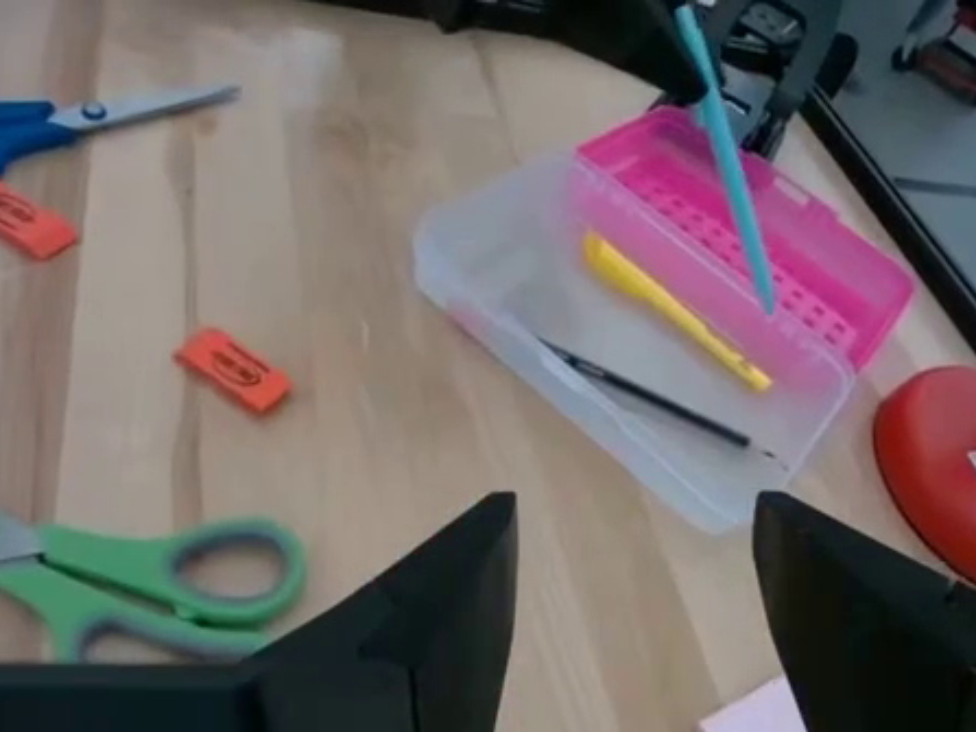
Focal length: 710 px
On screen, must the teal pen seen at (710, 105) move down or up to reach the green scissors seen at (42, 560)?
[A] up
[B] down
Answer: [B] down
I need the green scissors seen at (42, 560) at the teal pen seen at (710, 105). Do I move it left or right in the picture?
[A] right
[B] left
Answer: [A] right
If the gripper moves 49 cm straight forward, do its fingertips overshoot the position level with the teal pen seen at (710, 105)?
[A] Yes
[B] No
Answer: [A] Yes
